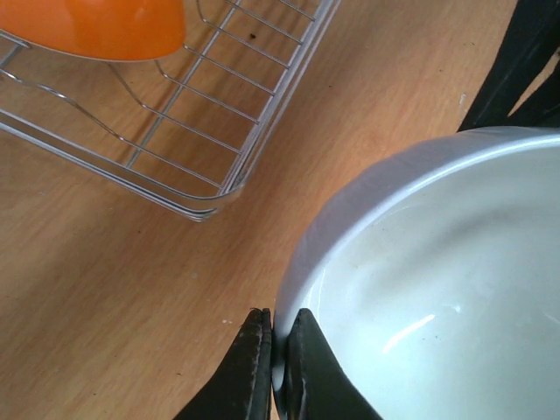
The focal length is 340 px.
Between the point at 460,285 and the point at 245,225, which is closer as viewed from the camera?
the point at 460,285

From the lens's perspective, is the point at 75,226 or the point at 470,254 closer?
the point at 470,254

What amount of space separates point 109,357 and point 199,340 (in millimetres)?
57

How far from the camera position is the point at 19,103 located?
0.825ft

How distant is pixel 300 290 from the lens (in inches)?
3.07

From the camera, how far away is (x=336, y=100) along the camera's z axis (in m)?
0.310

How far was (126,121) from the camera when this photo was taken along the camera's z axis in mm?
264

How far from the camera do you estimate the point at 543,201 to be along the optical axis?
0.361 feet

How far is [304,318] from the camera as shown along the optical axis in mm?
84

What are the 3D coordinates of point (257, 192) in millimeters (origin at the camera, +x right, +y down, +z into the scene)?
(-15, -11, 270)

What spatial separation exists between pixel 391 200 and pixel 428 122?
0.292 m

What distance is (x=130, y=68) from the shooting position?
27.8cm

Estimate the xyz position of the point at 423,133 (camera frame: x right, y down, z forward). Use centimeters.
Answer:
(13.7, -6.9, 32.0)

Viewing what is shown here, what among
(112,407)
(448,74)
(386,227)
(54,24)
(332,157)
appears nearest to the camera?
(386,227)

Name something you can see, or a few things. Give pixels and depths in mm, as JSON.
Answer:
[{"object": "bowl", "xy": [437, 280], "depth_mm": 130}]

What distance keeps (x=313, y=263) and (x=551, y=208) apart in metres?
0.090

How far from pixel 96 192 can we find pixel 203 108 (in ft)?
0.344

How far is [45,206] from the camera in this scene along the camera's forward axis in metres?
0.235
